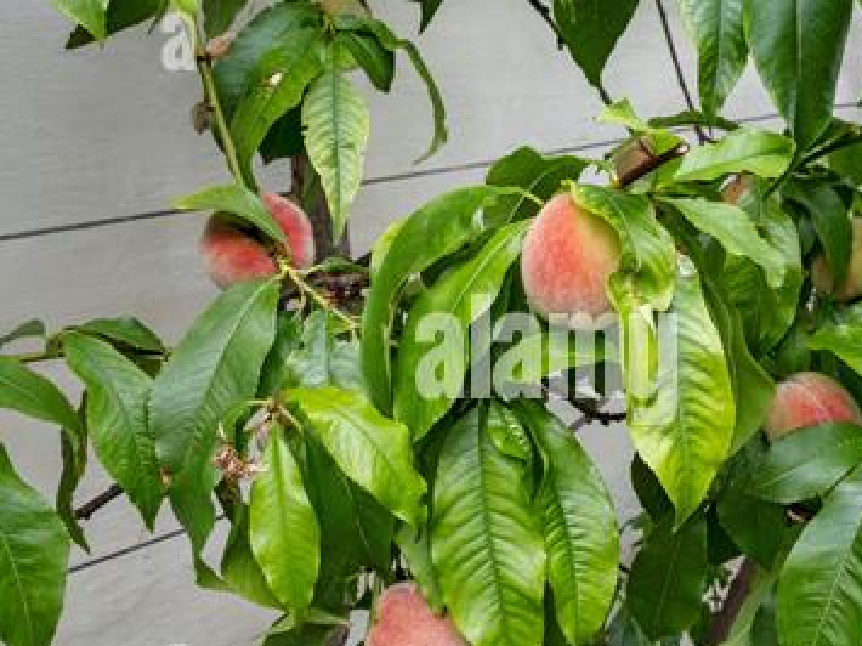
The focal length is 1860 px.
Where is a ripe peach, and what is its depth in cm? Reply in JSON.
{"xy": [569, 263], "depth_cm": 84.3}
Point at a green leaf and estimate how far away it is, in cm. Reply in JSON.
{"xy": [489, 550], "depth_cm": 89.4}
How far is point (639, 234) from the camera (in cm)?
83.5
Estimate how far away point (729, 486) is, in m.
1.03
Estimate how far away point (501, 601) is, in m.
0.90
